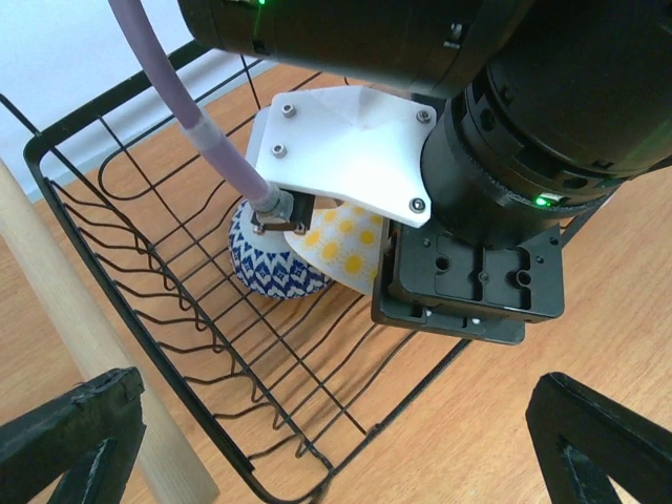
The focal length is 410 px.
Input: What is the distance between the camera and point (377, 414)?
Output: 0.331 meters
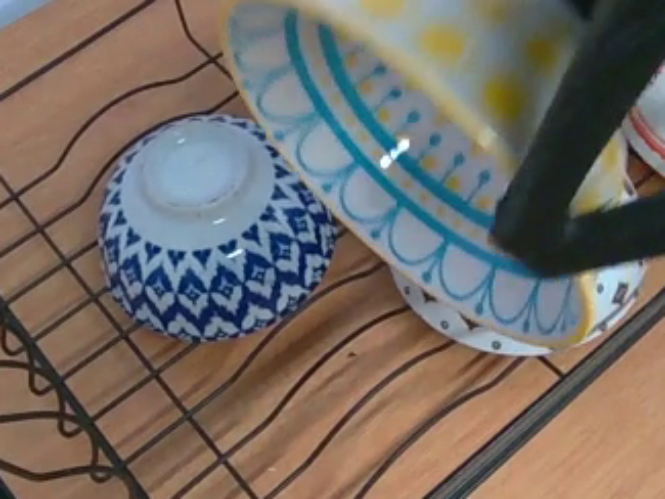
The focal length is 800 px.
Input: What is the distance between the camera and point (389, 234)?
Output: 0.275 meters
